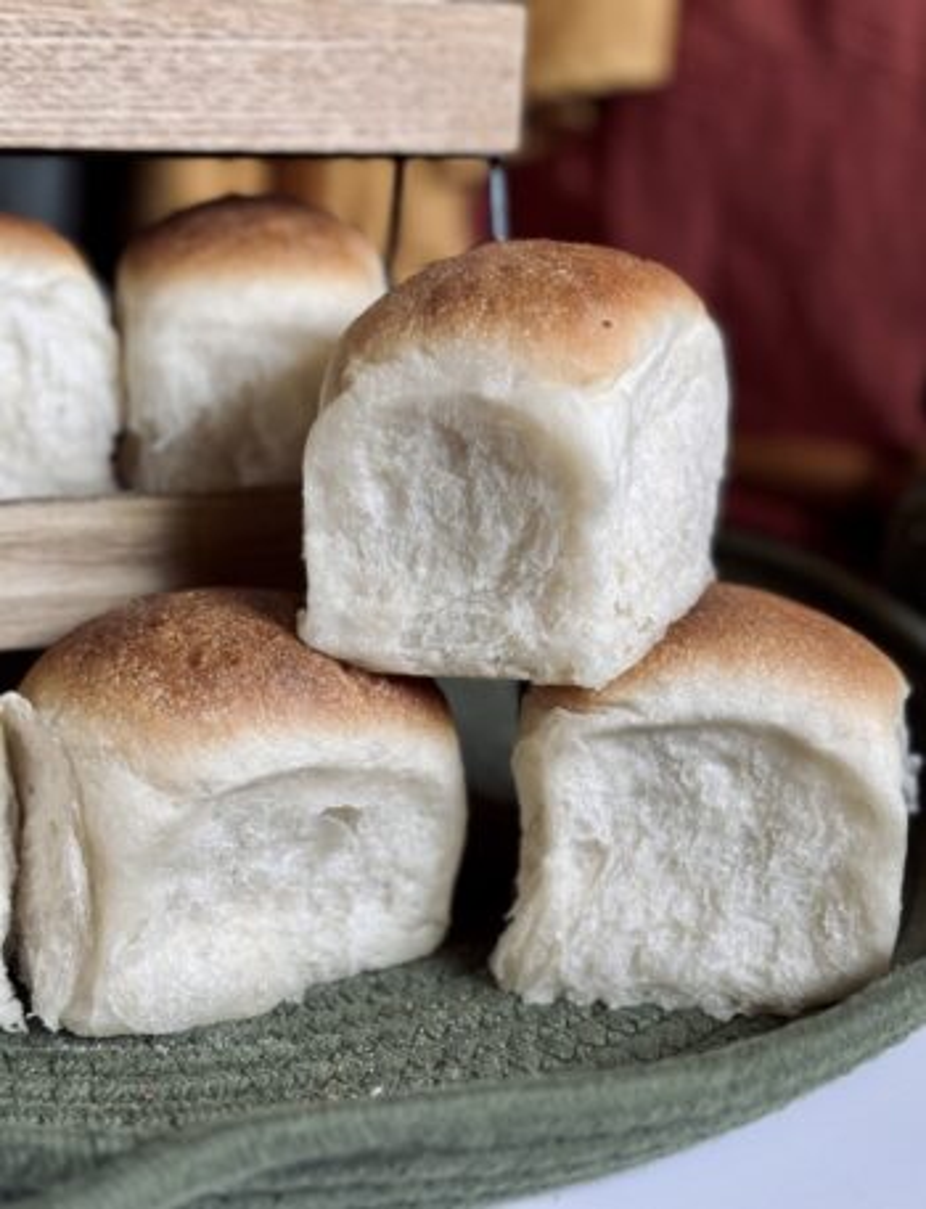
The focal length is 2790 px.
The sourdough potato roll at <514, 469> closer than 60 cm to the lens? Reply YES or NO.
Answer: YES.
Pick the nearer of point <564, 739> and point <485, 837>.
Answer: Point <564, 739>.
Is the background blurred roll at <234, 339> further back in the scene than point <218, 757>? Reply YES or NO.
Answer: YES.
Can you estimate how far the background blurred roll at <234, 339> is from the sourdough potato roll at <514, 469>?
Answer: About 9.0 cm.
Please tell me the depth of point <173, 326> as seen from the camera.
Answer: About 56.5 cm.
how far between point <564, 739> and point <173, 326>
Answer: About 12.4 cm.
